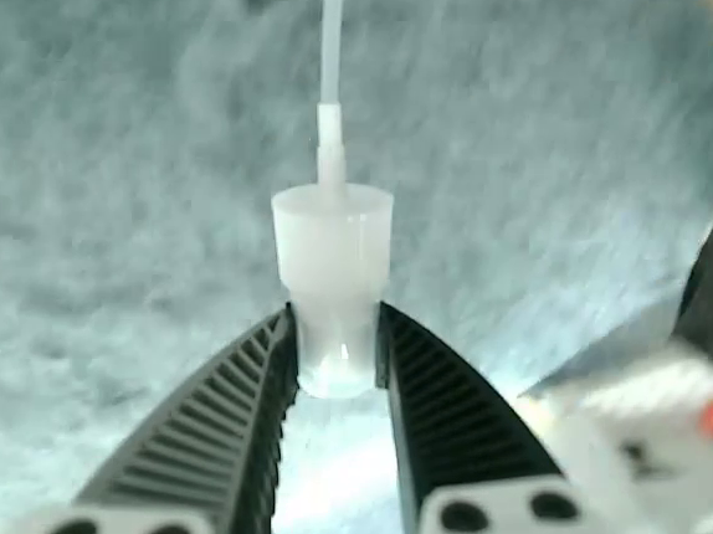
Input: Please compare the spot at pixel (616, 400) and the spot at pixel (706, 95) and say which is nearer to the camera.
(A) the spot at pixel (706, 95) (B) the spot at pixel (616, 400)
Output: A
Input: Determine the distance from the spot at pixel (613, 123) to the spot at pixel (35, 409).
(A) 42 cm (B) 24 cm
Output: B
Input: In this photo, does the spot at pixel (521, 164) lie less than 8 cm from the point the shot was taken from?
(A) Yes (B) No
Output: B
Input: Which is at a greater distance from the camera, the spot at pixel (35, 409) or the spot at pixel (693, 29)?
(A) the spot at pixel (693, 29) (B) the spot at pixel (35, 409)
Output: B
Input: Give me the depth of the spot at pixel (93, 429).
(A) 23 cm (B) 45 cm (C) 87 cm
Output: A
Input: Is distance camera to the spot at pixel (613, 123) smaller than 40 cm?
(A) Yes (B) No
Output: A
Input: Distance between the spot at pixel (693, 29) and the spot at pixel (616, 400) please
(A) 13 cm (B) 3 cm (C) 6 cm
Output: A
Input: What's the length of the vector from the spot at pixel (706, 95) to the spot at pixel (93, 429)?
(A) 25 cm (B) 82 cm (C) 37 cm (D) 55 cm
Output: A
